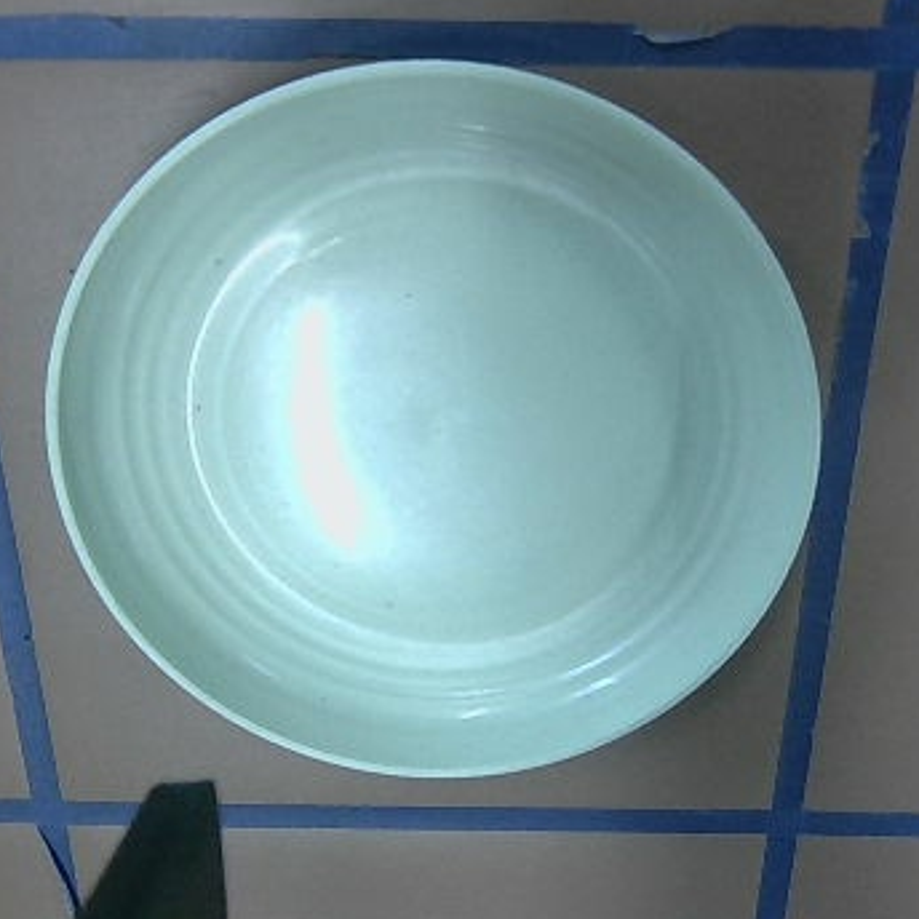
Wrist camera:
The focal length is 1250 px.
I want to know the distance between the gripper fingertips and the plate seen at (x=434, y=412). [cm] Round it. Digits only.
19
